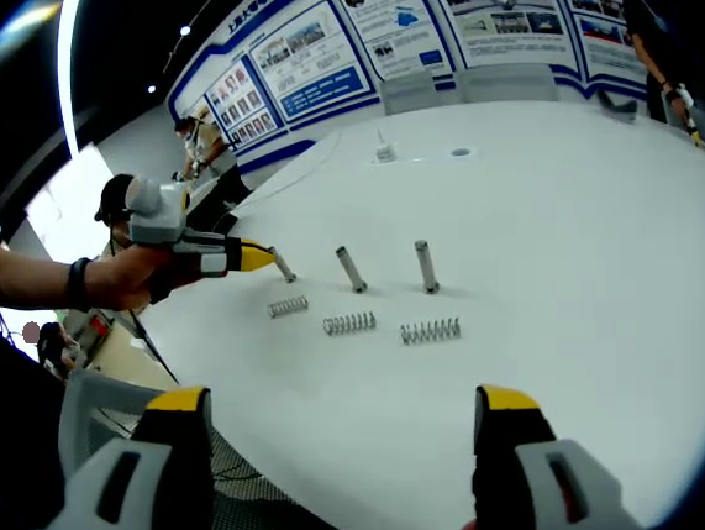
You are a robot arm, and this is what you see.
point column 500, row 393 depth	9 centimetres
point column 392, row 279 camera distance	29 centimetres
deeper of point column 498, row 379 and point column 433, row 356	Point column 433, row 356
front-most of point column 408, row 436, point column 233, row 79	Point column 408, row 436
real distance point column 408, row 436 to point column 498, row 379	8 centimetres
